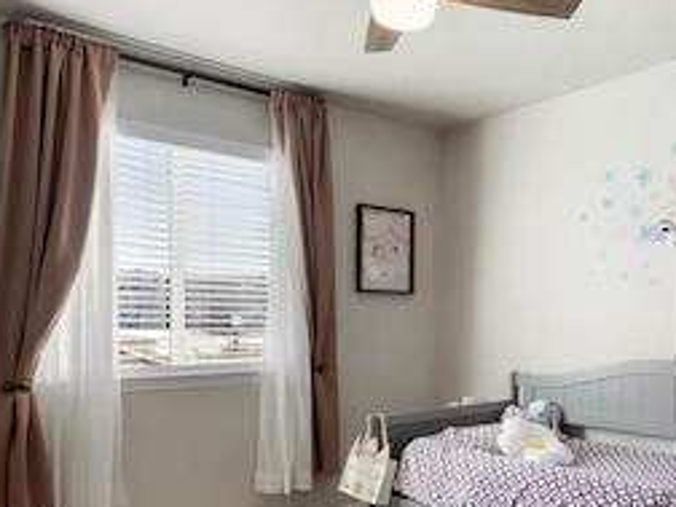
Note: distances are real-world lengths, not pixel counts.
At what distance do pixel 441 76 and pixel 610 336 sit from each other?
5.22 feet

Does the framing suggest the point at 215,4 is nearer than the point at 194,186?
Yes

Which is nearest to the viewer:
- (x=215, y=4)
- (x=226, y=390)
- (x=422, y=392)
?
(x=215, y=4)

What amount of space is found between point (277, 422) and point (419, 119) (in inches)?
80.1

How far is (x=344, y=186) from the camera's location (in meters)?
4.18

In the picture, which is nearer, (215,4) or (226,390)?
(215,4)

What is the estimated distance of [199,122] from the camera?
3.73 metres

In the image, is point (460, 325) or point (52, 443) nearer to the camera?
point (52, 443)

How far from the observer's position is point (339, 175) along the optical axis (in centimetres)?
416

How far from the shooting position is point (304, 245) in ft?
12.6

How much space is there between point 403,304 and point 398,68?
4.87 feet

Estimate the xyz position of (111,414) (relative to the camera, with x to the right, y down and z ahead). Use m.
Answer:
(-0.99, 0.73, 3.23)

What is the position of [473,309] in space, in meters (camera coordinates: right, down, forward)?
(0.86, 0.36, 4.25)

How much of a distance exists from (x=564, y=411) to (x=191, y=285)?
2045mm

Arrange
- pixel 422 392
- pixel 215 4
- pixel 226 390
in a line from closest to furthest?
pixel 215 4 < pixel 226 390 < pixel 422 392

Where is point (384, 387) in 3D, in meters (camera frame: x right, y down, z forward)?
(0.31, 0.83, 4.23)

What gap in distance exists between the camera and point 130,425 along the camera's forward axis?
3413 millimetres

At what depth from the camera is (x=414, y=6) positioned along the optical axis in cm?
206

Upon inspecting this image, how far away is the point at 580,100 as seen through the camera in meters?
3.71

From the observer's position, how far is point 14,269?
308 centimetres

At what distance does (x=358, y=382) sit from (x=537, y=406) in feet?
3.69

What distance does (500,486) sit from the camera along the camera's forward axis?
2558 mm

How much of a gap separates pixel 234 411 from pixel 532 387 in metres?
1.61
